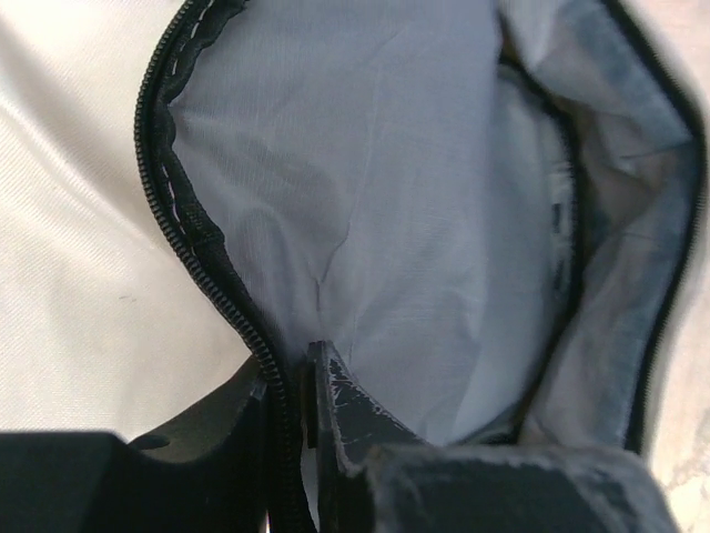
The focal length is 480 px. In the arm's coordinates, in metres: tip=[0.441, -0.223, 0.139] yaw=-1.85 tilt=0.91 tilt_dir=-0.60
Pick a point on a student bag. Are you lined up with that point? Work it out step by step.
Student bag: at (14, 222)
Where the gripper would land if lowered vertically: (227, 319)
Gap right in the image ≈ -0.098 m
Gap up in the image ≈ 0.047 m
Image right, in the arm's axes = (cos(yaw), sin(yaw)) = (cos(-1.85), sin(-1.85)) = (-0.276, -0.961)
Image up, in the arm's axes = (-sin(yaw), cos(yaw)) = (0.961, -0.276)
Move = gap right * image right + gap up * image up = -0.098 * (-0.276, -0.961) + 0.047 * (0.961, -0.276) = (0.072, 0.081) m
New position = tip + move = (0.441, -0.223) + (0.072, 0.081) = (0.513, -0.142) m
Length of the move = sqrt(0.072^2 + 0.081^2) = 0.108 m
Lined up (within 0.02 m)? 0.108 >= 0.02, so no
